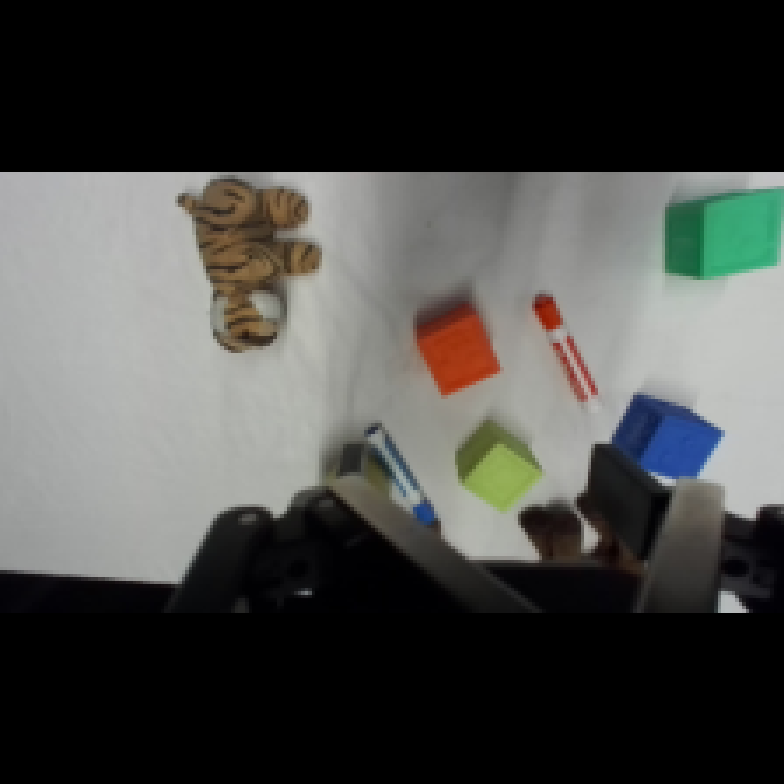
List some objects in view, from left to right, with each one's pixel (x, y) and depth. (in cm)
1. brown plush toy: [236, 225]; 31.6 cm
2. blue marker: [376, 435]; 42.9 cm
3. orange-red cube: [456, 348]; 35.6 cm
4. green block: [495, 467]; 39.2 cm
5. red marker: [579, 376]; 39.6 cm
6. blue cube: [670, 442]; 37.3 cm
7. green block: [729, 232]; 31.5 cm

